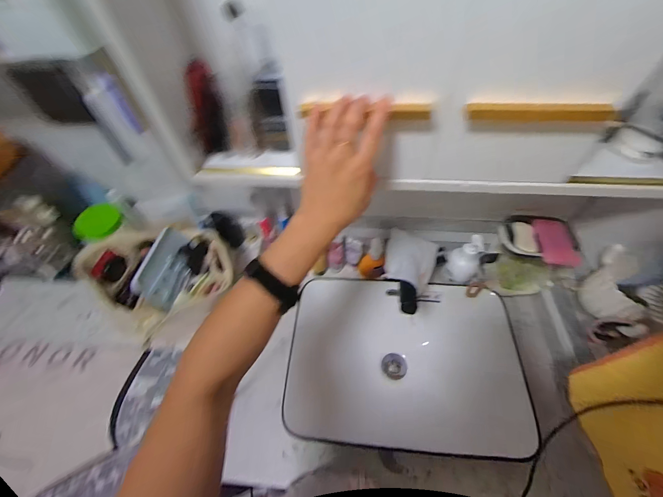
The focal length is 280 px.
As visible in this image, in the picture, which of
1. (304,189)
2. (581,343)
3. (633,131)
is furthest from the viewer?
(581,343)

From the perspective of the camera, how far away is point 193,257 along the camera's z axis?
581mm

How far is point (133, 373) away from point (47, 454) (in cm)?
19.4

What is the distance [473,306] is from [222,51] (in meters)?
0.646

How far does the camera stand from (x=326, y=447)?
1.670 ft

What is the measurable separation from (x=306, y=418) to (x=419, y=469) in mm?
211

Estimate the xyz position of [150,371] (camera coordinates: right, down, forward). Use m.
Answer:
(-0.338, 0.229, 0.527)

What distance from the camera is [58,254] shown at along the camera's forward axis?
59.6 cm

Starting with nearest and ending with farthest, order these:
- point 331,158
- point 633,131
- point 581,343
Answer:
point 331,158 → point 633,131 → point 581,343

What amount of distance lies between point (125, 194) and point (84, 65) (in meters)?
0.307

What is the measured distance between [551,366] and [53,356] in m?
0.950

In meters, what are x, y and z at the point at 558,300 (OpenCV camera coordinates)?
(0.479, 0.111, 0.598)

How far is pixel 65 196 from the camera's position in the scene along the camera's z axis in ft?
1.913

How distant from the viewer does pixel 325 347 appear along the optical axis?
1.949 ft

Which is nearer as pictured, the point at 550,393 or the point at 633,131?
the point at 633,131

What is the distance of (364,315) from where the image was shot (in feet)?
2.130

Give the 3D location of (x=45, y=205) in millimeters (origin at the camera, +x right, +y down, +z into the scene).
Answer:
(-536, -80, 530)

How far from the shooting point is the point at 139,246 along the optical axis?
57.3cm

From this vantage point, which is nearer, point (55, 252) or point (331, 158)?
point (331, 158)

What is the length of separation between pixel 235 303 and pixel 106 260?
400mm

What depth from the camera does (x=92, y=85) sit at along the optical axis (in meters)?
0.342

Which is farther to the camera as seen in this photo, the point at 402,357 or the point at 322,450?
the point at 402,357

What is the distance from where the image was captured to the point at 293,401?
52.1 cm
